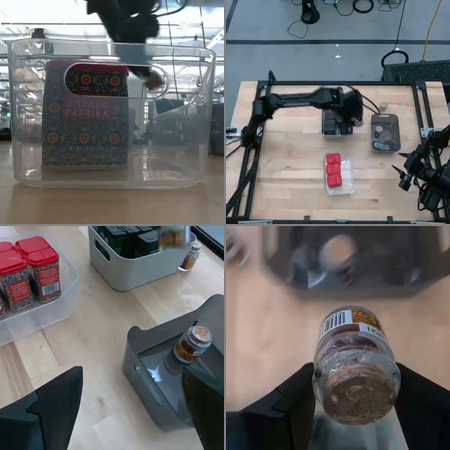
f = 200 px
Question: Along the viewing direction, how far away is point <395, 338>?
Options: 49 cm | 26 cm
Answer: 26 cm

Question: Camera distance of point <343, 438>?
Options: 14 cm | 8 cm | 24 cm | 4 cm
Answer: 24 cm

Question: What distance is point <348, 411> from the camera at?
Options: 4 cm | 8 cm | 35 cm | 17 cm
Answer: 8 cm

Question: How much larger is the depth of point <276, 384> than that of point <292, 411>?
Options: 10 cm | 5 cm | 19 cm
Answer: 19 cm

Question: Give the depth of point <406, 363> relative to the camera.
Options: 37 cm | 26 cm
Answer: 26 cm

